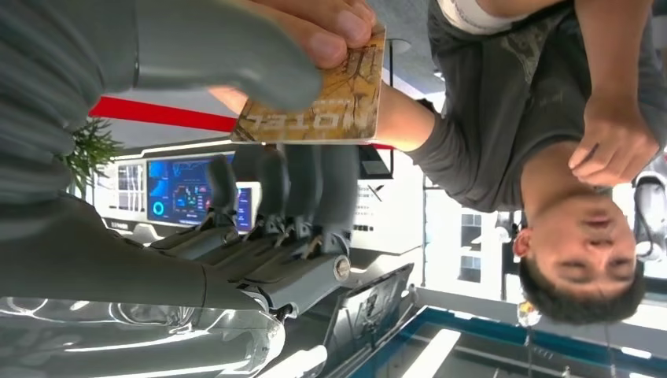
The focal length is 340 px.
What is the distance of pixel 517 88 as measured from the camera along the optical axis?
0.568 m

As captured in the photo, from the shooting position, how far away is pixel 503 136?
582 millimetres

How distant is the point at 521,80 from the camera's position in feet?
1.855

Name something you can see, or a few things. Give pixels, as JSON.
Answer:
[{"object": "card", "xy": [322, 102]}]
